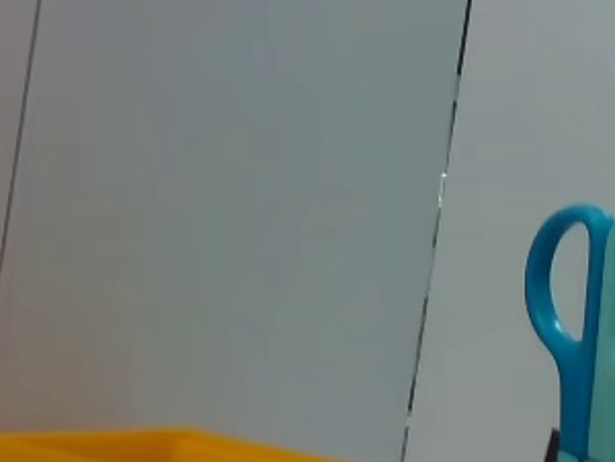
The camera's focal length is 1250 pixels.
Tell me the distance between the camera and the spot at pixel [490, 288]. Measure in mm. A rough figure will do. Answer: About 887 mm
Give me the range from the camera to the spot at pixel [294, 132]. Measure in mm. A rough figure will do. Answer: About 760 mm
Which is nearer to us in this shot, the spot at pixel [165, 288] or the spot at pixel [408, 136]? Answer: The spot at pixel [165, 288]
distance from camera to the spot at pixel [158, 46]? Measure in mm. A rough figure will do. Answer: About 656 mm
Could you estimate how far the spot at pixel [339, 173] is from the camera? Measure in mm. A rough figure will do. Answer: About 804 mm
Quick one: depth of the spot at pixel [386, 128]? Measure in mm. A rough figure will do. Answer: About 847 mm
